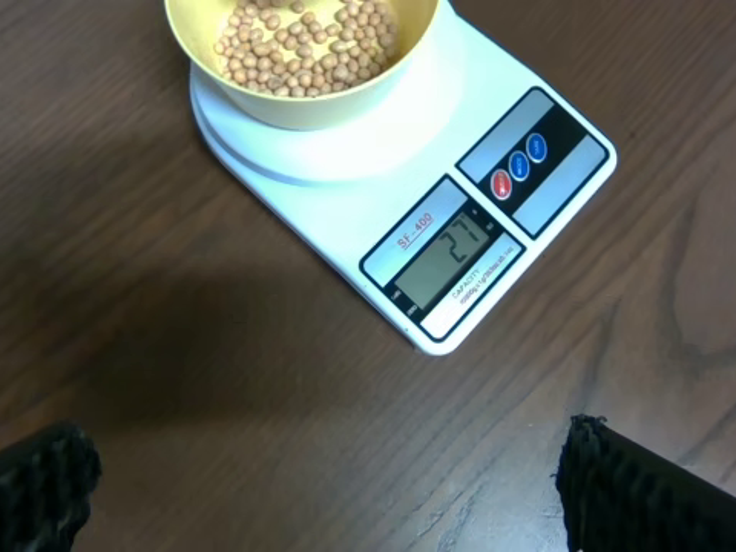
Report the depth value at the bowl. No need to be exact.
Answer:
around 8 in
At what distance from the camera does the scale appear? No need to be exact.
Answer:
around 10 in
How far is the display located at x=451, y=253 from me, looking through this camera? No need to be exact.
Answer:
around 10 in
What is the direct line distance between the scale located at x=430, y=192 and the bowl located at x=328, y=108? No need to be exact.
Answer:
around 3 in
I'm wondering whether the display located at x=451, y=253 is less wide than 2 in. Yes or no?
Answer:
yes
